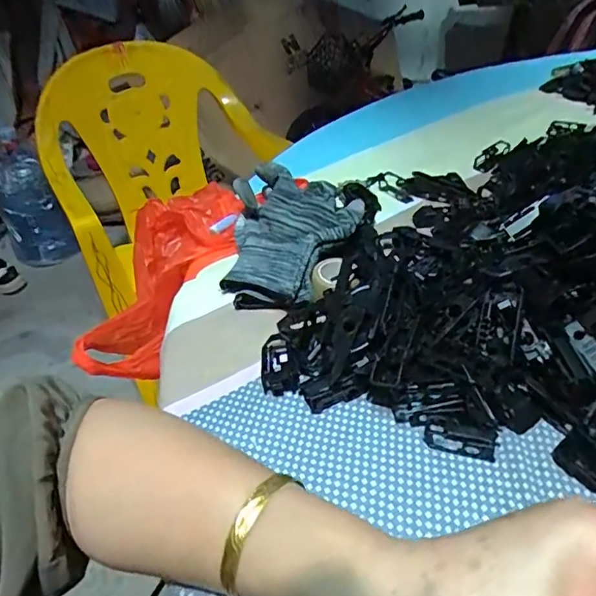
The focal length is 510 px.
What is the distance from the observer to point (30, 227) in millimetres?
2234

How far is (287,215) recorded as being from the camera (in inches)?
17.59

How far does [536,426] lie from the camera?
0.30 meters

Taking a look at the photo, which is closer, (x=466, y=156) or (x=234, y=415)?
(x=234, y=415)

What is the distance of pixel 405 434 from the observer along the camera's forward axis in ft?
1.00

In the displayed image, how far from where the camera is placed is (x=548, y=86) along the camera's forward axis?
0.73 metres

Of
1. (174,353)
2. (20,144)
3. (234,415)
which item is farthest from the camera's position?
(20,144)

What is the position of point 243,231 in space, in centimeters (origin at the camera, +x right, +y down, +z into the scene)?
(-4.9, -6.0, 46.2)

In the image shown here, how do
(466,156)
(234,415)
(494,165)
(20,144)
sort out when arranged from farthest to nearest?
(20,144)
(466,156)
(494,165)
(234,415)

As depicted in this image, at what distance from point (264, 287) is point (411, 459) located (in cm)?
17.0

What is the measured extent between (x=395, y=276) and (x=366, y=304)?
35mm

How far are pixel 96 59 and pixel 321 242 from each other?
119.8cm

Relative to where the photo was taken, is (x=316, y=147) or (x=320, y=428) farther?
(x=316, y=147)

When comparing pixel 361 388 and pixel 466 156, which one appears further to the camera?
pixel 466 156

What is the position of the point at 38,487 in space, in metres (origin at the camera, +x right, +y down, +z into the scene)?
(-0.118, 0.086, 0.233)

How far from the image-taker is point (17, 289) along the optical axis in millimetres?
2043

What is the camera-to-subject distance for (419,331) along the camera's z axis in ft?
1.03

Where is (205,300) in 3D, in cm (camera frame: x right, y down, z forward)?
(-7.7, 0.2, 42.9)

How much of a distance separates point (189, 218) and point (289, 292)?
17.8cm

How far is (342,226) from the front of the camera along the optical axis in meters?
0.43

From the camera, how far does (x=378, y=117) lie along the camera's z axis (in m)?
0.76

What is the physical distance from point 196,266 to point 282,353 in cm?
15.7

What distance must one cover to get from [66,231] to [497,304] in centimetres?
223.1
